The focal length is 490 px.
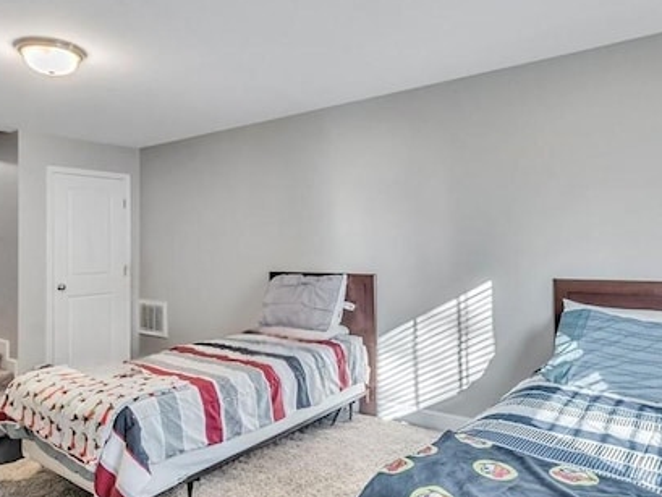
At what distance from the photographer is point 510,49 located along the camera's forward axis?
2.83 m

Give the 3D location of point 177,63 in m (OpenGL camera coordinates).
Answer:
(-0.92, 1.10, -2.92)

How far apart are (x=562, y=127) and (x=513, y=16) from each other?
0.83 meters

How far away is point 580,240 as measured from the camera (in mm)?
2913

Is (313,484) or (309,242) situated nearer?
(313,484)

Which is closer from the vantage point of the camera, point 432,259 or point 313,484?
point 313,484

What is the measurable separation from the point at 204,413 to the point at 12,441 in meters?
1.13

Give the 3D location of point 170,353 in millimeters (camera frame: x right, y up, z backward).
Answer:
(-1030, -675, -3120)

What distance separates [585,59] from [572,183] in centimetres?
72

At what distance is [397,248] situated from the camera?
11.7 ft

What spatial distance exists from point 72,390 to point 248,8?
6.56 ft

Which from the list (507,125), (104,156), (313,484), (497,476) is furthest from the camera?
(104,156)

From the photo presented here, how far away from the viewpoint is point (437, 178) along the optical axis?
340 cm

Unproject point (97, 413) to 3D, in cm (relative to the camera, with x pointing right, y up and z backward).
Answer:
(-103, -73, -213)

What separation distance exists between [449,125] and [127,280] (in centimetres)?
377

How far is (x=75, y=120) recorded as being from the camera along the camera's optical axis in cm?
412

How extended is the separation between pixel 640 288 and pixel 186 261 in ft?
12.5

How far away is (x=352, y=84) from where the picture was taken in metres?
3.38

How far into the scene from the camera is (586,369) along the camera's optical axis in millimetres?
2320

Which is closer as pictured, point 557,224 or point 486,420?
point 486,420

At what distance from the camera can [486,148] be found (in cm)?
323

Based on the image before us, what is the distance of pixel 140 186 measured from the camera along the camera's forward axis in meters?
5.36

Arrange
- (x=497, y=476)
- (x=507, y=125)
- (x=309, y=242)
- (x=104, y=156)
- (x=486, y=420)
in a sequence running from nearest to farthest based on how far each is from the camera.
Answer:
(x=497, y=476), (x=486, y=420), (x=507, y=125), (x=309, y=242), (x=104, y=156)
